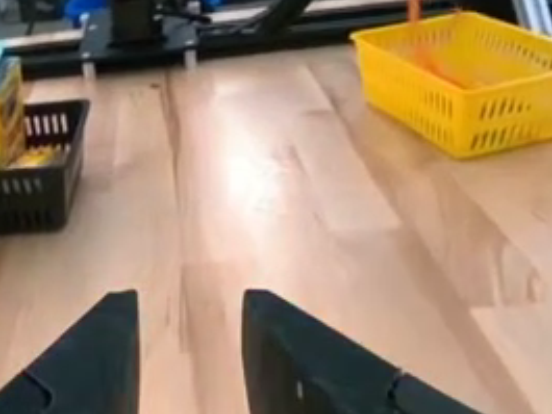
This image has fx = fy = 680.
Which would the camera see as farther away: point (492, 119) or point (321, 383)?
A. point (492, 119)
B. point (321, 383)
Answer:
A.
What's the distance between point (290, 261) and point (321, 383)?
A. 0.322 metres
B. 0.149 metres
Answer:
A.
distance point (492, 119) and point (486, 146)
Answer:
0.021 metres
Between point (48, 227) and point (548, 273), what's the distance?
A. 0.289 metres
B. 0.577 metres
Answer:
A.
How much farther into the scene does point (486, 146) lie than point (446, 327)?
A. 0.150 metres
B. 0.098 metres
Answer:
A.
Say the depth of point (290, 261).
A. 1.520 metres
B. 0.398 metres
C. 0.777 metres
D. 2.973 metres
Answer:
B.
